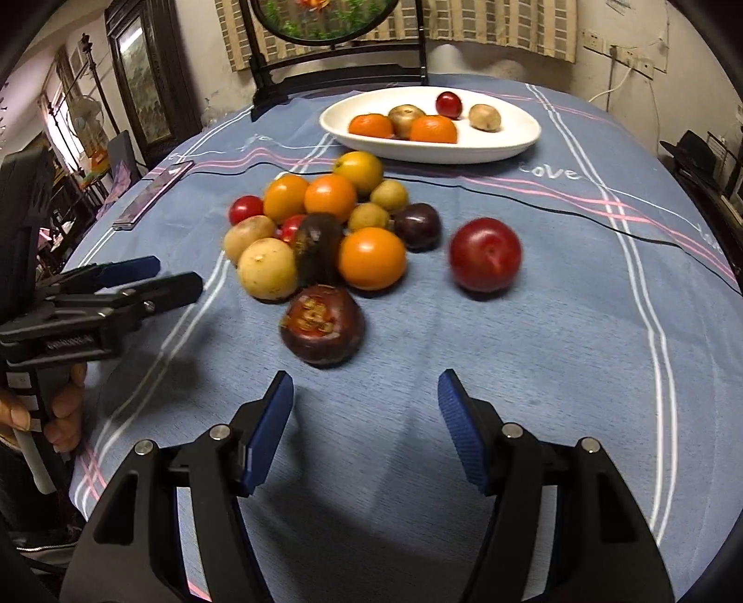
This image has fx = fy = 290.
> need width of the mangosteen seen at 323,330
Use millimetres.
roughly 39 millimetres
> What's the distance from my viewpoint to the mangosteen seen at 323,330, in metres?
roughly 0.128 metres
